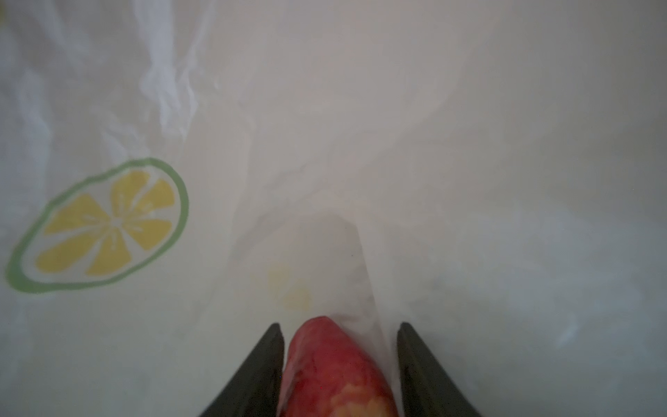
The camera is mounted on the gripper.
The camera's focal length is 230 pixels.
the point at <429, 373> → the point at <450, 364> length (cm):
3.6
depth to the point at <450, 364> (cm):
9.4
the point at <413, 32> z-depth (cm):
17.6
the point at <288, 372> distance from lens (cm):
8.6
the point at <322, 359> range from camera (cm):
8.0
the point at <413, 32>–the point at <320, 383> distance (cm):
21.0
the point at <322, 359> to the point at <288, 372> dist (cm):
1.6
the point at <455, 394> depth from viewpoint (cm):
6.1
